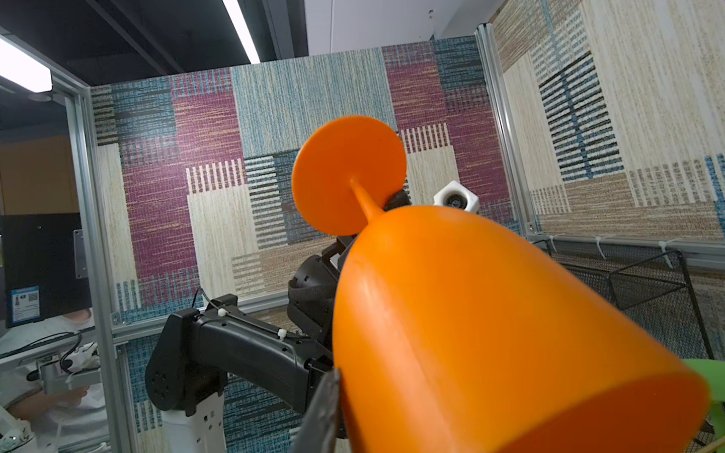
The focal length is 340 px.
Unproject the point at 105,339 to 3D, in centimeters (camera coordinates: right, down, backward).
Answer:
(-54.7, 22.2, -75.6)

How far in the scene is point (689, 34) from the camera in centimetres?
43.9

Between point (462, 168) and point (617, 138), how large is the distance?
358 mm

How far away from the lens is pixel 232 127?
0.816 metres

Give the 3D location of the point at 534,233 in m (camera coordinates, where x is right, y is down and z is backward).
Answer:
(0.442, 0.014, -0.871)

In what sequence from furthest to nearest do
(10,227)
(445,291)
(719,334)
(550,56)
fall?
(10,227) → (550,56) → (719,334) → (445,291)

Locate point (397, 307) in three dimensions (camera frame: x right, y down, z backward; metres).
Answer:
(0.009, 0.018, -0.086)

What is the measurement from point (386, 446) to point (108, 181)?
931 millimetres

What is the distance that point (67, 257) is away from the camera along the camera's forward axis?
83.1 centimetres

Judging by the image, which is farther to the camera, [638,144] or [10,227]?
[10,227]

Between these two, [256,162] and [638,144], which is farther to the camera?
[256,162]

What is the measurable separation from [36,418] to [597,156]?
1.667 meters

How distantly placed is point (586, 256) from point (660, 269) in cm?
15.5

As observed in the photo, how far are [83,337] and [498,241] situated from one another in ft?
3.627

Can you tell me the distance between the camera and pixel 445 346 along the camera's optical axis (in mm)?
74

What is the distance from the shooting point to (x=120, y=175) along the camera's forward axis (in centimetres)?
78.5

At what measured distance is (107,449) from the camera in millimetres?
1121

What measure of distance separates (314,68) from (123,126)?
468 mm

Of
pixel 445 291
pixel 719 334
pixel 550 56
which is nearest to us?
pixel 445 291

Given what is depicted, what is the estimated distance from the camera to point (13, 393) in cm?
107.2

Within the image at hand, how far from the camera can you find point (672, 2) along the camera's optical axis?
446 mm

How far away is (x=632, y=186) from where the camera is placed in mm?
592

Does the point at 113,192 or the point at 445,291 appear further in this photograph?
the point at 113,192
